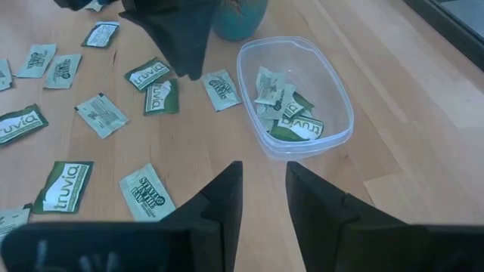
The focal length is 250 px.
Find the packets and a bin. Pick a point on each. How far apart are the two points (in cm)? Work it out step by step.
Packets: at (147, 192), depth ≈ 22.8 cm
Bin: at (332, 83), depth ≈ 26.5 cm
Difference across the image ≈ 21.6 cm
Depth difference = 26.5 - 22.8 = 3.7 cm
Total distance = sqrt(difference across the image^2 + depth difference^2) = sqrt(21.6^2 + 3.7^2) = 21.9 cm
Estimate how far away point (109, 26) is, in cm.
36.5
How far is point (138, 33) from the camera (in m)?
0.360
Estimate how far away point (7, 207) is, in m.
0.218
